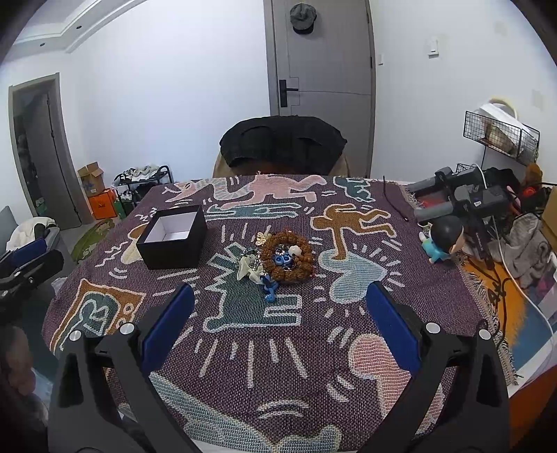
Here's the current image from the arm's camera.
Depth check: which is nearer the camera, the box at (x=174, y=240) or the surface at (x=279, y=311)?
The surface at (x=279, y=311) sits closer.
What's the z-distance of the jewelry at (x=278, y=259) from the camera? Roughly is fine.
About 0.32m.
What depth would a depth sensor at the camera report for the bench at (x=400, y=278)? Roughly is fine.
I'd estimate 0.29m.
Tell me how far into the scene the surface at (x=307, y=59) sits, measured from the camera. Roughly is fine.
1.33m or so.
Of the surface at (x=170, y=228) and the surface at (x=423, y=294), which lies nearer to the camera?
The surface at (x=423, y=294) is closer to the camera.
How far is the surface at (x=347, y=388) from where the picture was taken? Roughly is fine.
0.17m or so.
